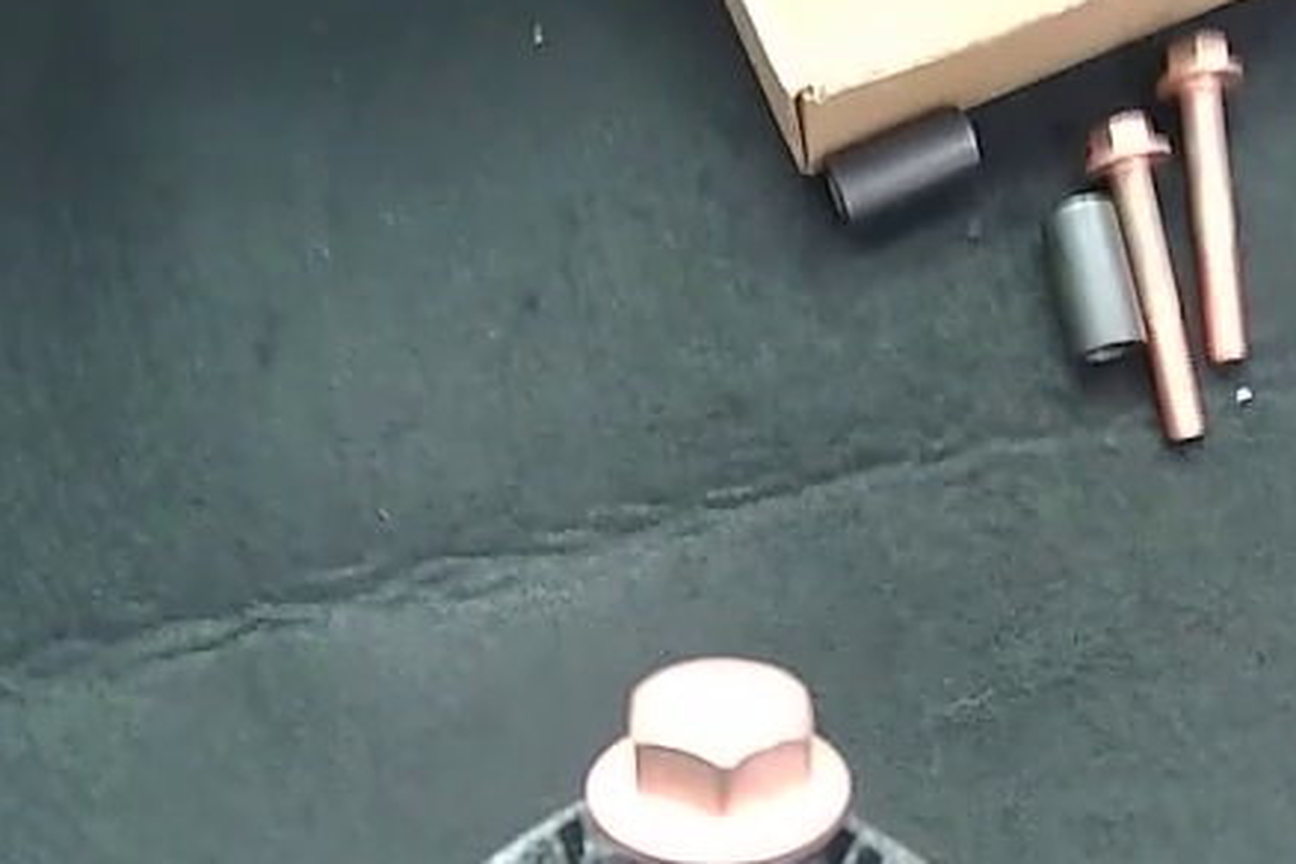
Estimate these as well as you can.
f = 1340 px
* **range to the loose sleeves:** 31.2 centimetres
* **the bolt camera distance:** 11.2 centimetres
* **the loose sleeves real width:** 1.8 centimetres
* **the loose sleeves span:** 3.9 centimetres
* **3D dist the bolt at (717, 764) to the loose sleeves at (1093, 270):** 23.0 centimetres
